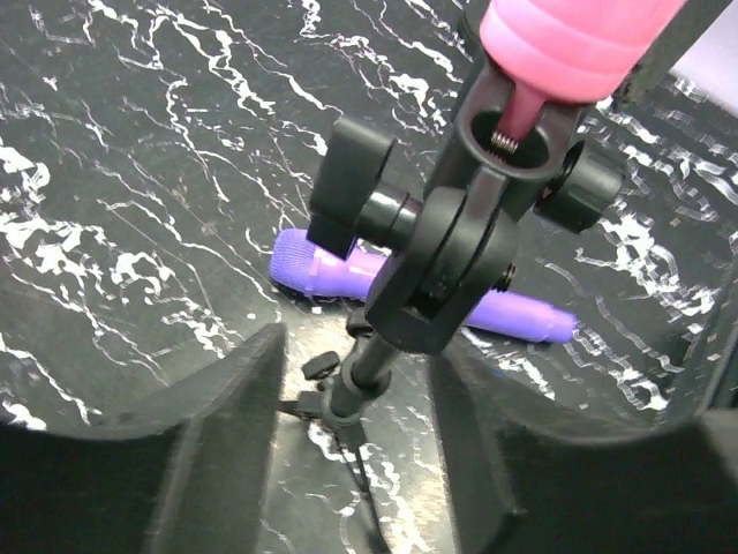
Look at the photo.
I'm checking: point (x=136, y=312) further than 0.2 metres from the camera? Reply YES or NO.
YES.
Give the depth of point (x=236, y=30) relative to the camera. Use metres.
0.451
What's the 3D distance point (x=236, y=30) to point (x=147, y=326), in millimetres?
314
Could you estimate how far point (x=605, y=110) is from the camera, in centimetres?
48.5
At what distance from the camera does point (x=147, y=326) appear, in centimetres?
32.3
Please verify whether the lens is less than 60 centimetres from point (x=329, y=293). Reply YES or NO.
YES.
